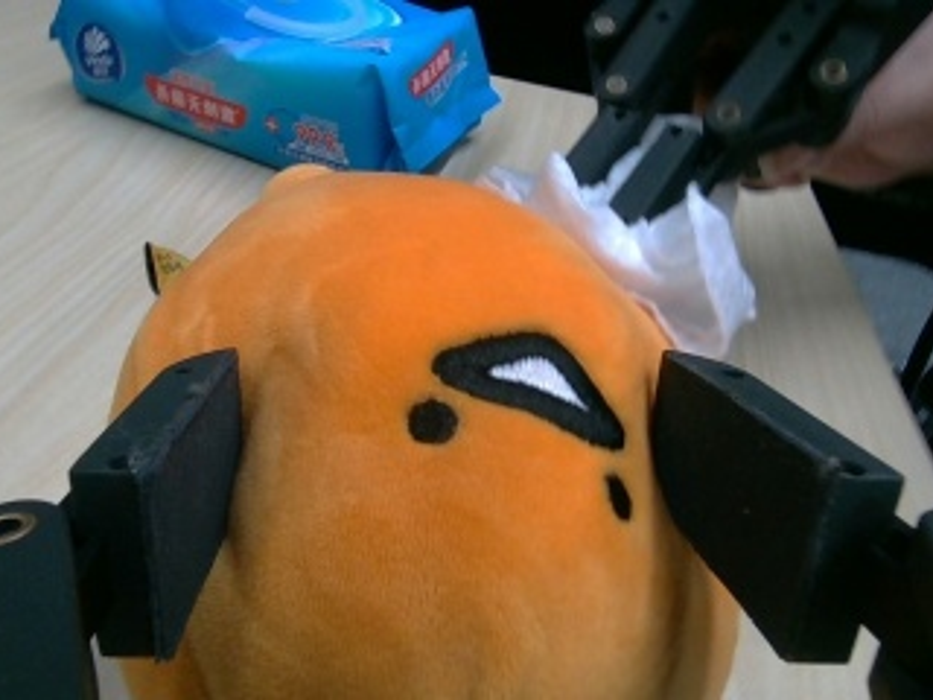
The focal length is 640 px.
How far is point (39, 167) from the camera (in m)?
0.29
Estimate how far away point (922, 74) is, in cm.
18.9
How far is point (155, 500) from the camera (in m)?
0.06
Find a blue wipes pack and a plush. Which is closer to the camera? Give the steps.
Blue wipes pack: pixel (342, 83), depth: about 26.5 cm
Plush: pixel (456, 561), depth: about 7.7 cm
Depths: 7.7 < 26.5
Answer: plush
